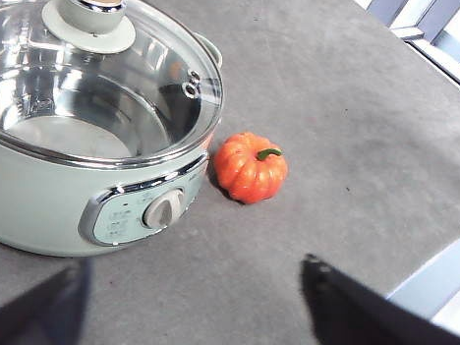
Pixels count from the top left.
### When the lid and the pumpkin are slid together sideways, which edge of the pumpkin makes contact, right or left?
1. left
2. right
1

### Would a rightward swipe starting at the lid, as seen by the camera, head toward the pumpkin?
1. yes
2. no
1

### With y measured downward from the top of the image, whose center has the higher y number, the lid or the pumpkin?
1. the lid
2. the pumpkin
2

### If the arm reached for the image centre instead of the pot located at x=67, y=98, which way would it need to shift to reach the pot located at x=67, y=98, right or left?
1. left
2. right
1

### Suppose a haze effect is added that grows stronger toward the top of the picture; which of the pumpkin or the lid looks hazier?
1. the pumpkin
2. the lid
2

